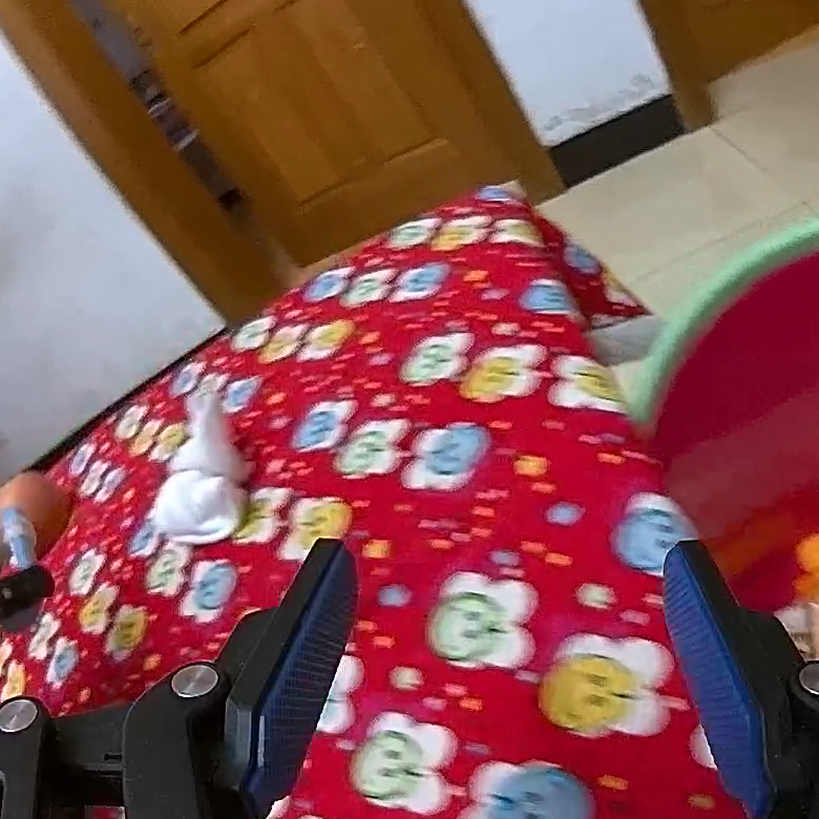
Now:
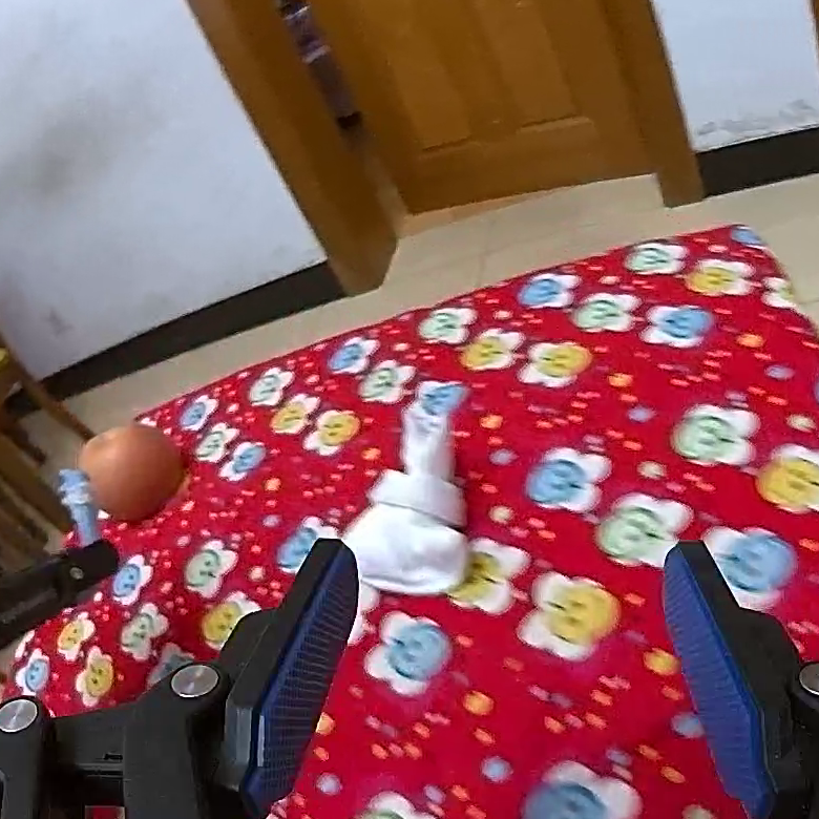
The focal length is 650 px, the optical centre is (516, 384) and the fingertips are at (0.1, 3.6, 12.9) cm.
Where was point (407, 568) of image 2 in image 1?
[200, 520]
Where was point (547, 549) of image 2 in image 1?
[304, 482]
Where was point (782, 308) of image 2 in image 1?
[506, 242]
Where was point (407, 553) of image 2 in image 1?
[193, 505]
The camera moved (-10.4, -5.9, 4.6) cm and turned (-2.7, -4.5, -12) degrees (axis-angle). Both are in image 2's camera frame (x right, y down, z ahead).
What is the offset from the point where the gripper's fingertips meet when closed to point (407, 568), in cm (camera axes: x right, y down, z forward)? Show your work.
Match in image 1: (200, 520)
Lens distortion: too large to triangulate
Estimated depth ≈ 27.5 cm
Right of the camera ≈ -4.8 cm
Down from the camera ≈ 8.1 cm
From the fingertips = (right, down, depth) - fingertips = (-4.8, 8.1, 27.5) - (0.1, 3.6, 12.9) = (-4.9, 4.5, 14.6) cm
Between the fingers? no
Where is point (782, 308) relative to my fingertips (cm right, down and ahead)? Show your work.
Match in image 1: (506, 242)
Lens distortion: too large to triangulate
Estimated depth ≈ 34.0 cm
Right of the camera ≈ 14.9 cm
Down from the camera ≈ -4.3 cm
From the fingertips = (right, down, depth) - fingertips = (14.9, -4.3, 34.0) - (0.1, 3.6, 12.9) = (14.8, -7.9, 21.1) cm
Between the fingers? no
